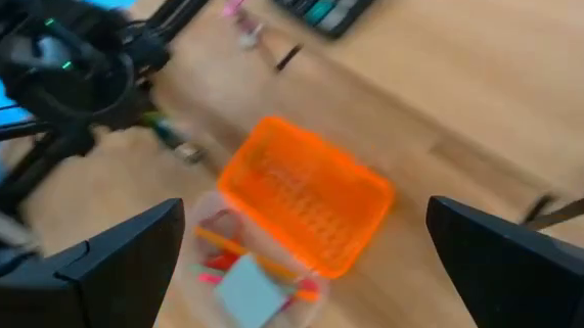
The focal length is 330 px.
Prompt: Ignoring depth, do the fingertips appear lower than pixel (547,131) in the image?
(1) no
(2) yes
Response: (2)

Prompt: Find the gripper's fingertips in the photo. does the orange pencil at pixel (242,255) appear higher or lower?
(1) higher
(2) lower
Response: (2)

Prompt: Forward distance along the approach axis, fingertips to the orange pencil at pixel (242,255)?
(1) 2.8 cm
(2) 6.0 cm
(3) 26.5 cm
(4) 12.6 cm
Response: (3)

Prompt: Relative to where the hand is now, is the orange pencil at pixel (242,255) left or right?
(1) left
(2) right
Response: (1)

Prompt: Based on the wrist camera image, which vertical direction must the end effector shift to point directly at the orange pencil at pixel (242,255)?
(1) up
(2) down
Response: (2)

